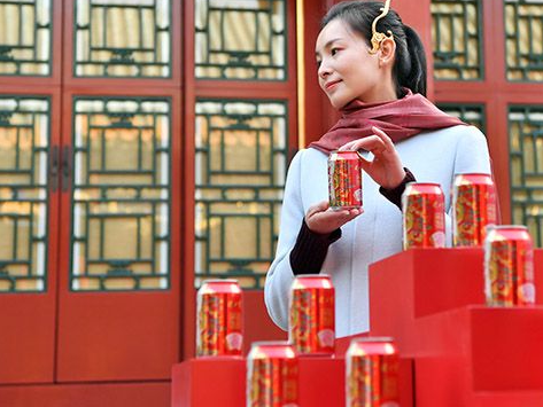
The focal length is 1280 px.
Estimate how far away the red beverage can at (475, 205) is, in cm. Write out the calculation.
Endpoints: (475, 173), (475, 246)
Actual size ≈ 13.8 cm
Size in pixels = 246 - 173 = 73 px
Depth = focal length · actual size / size in pixels = 1280 · 13.8 / 73 = 242.0 cm
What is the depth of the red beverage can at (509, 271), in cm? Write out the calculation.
Endpoints: (509, 225), (509, 307)
Actual size ≈ 13.3 cm
Size in pixels = 307 - 225 = 82 px
Depth = focal length · actual size / size in pixels = 1280 · 13.3 / 82 = 207.6 cm
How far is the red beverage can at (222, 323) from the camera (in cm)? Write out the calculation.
Endpoints: (219, 279), (219, 356)
Actual size ≈ 15.6 cm
Size in pixels = 356 - 279 = 77 px
Depth = focal length · actual size / size in pixels = 1280 · 15.6 / 77 = 259.3 cm
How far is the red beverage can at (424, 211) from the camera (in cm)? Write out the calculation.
Endpoints: (423, 183), (425, 248)
Actual size ≈ 12.3 cm
Size in pixels = √((425 - 423)² + (248 - 183)²) = 65 px
Depth = focal length · actual size / size in pixels = 1280 · 12.3 / 65 = 242.2 cm
